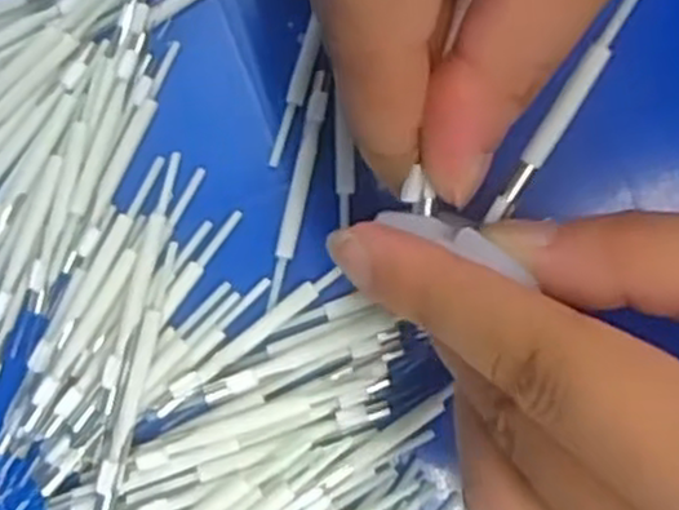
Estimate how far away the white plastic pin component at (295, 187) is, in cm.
24.7
